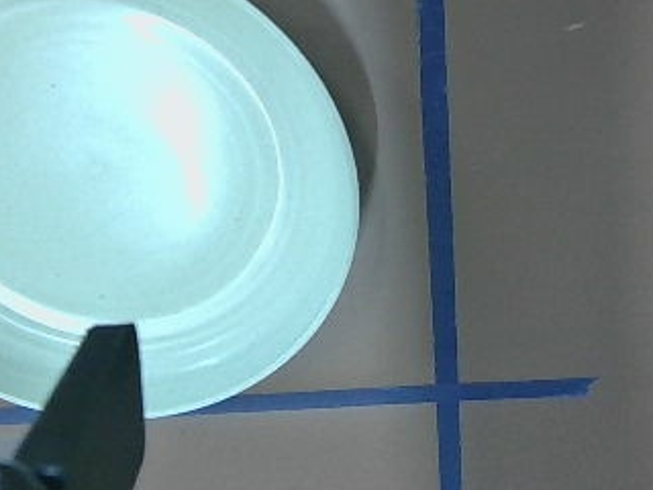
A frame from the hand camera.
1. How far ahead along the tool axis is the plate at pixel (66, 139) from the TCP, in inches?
7.5 in.
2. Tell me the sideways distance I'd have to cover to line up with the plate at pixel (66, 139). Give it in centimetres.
12.3 cm left.
